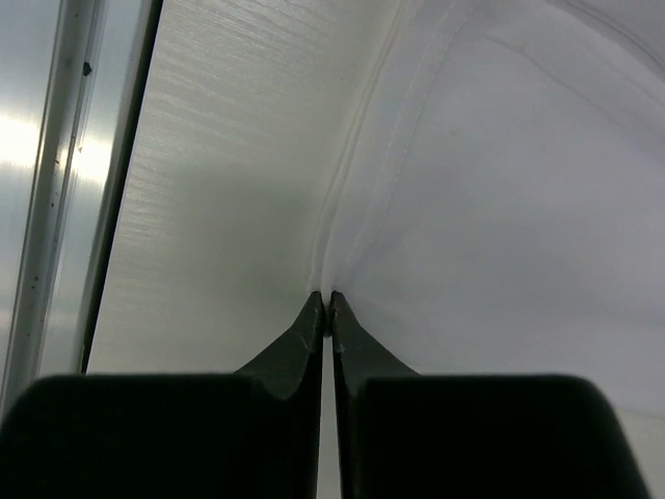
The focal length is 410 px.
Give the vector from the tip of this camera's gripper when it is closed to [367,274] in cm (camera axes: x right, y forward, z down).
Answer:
(1.6, 0.4, -1.2)

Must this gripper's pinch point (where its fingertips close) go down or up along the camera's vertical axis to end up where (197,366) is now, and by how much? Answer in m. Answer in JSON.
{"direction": "down", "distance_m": 0.022}

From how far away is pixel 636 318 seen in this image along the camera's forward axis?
200 millimetres

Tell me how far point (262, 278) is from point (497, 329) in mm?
109

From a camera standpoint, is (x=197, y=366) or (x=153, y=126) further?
(x=197, y=366)

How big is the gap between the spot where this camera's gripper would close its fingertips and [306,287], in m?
0.01

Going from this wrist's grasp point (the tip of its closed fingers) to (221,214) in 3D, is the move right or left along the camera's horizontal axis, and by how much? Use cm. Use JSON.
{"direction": "left", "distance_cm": 3.4}

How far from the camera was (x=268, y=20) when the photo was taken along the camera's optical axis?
0.12 m

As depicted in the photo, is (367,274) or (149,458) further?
(367,274)

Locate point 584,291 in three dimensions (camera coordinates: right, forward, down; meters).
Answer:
(0.117, 0.186, 0.019)

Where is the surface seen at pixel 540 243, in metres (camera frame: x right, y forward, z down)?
(0.089, 0.171, -0.003)

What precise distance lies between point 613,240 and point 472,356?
0.08m

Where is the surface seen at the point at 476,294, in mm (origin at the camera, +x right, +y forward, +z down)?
(62, 171, 19)

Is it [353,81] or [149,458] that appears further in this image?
[353,81]

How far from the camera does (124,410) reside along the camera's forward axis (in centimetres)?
3.3

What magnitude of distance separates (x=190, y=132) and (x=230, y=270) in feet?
0.15

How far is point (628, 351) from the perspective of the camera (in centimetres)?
20.8

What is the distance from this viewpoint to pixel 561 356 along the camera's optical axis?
0.652ft

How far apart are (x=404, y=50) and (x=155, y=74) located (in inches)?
3.05

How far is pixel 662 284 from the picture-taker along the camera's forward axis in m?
0.20

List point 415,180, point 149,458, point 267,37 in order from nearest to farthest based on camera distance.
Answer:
point 149,458, point 267,37, point 415,180

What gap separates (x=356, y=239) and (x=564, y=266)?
99 mm

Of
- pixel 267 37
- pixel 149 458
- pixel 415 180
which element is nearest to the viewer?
pixel 149 458

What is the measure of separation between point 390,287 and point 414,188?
0.129 ft

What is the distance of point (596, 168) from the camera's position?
16.5 centimetres

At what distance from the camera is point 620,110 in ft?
0.52

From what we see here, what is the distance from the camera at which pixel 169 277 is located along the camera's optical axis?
0.449ft
